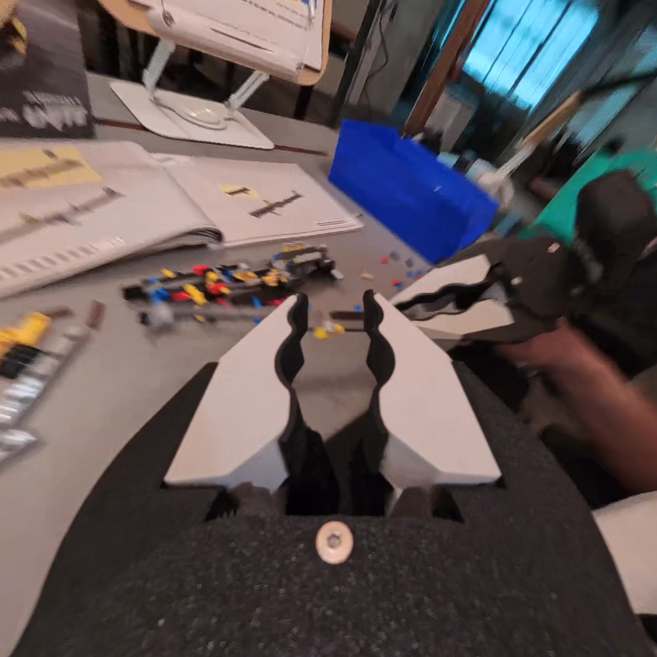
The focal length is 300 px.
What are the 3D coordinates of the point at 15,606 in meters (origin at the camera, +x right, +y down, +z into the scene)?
(-0.136, 0.122, 0.136)

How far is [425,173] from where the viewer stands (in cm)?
65.5

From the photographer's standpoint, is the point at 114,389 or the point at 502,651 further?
the point at 114,389

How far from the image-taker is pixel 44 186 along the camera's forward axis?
296 millimetres

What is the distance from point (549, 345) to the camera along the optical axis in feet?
0.915

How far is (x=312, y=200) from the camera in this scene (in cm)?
50.1

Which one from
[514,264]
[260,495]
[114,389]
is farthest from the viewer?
[514,264]

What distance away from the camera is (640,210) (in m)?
0.157

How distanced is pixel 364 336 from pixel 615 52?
313.25 inches

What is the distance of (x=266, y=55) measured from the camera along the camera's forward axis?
1.434ft

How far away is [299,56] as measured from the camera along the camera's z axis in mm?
483

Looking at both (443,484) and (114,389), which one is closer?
(443,484)

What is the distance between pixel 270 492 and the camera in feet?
0.240

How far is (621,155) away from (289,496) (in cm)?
137.5

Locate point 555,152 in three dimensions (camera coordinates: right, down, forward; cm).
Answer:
(272.3, -210.3, 353.8)

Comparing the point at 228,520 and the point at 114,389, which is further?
the point at 114,389

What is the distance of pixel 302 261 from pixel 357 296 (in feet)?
0.310

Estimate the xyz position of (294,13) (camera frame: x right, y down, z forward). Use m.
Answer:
(-0.049, -0.466, 0.456)

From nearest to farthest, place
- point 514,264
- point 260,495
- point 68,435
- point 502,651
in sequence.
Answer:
point 502,651 → point 260,495 → point 68,435 → point 514,264

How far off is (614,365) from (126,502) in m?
1.193

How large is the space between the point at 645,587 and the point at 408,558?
0.764 feet

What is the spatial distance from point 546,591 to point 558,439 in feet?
1.405

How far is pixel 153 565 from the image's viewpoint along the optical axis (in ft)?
0.156
